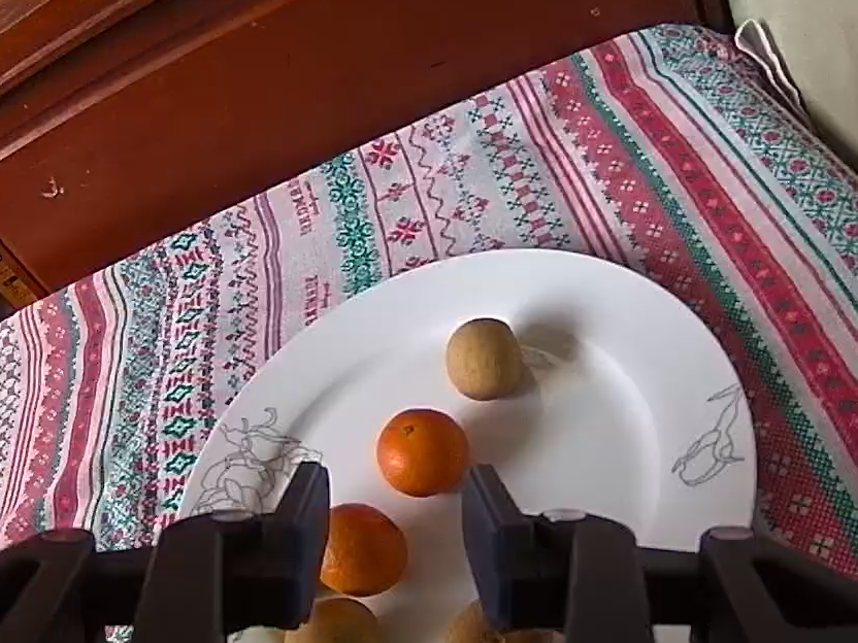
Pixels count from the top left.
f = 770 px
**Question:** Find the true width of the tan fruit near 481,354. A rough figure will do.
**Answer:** 1 inch

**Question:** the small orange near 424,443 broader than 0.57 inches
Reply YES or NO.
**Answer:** YES

